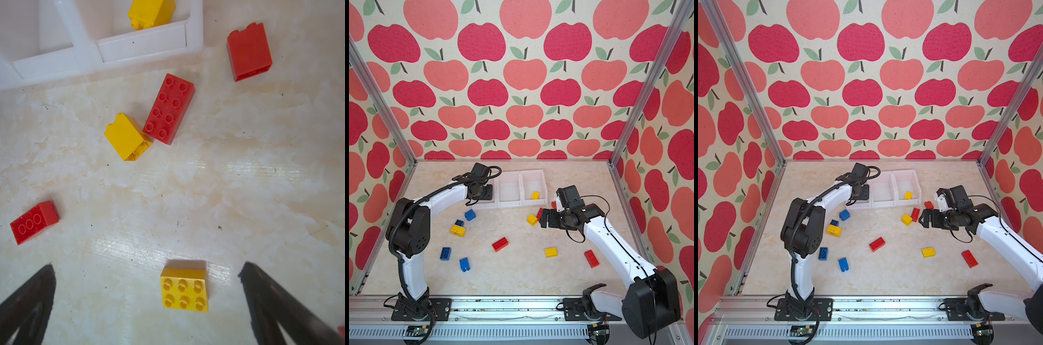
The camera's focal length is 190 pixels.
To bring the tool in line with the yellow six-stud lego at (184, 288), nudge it right.
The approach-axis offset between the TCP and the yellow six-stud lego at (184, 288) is 6 centimetres.
